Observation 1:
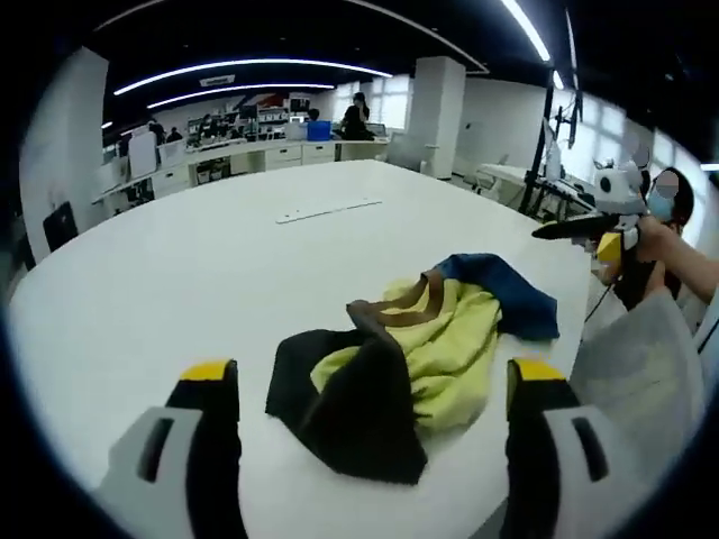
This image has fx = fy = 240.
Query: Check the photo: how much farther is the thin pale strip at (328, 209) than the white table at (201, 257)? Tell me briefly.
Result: Close to 20.1 cm.
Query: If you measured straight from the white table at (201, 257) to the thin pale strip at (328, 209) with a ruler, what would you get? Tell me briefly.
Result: roughly 31.8 cm
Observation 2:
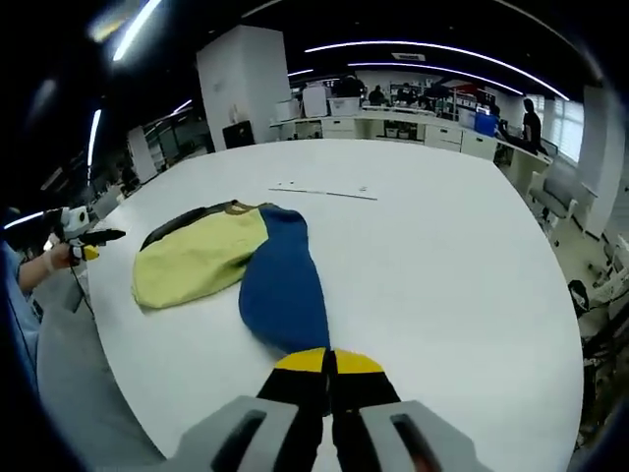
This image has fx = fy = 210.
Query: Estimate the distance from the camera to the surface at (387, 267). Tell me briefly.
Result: I'd estimate 28.1 cm.
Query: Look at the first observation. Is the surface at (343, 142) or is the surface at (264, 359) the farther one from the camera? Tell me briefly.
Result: The surface at (343, 142) lies farther out.
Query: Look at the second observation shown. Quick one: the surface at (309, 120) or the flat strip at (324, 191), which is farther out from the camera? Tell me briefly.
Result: My answer is the surface at (309, 120).
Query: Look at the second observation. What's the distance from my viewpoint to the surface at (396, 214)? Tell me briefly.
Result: Approximately 37.9 cm.
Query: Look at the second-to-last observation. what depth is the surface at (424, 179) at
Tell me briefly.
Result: It's 92.7 cm away.
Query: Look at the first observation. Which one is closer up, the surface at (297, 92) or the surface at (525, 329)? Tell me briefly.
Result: It looks like the surface at (525, 329) is nearer.
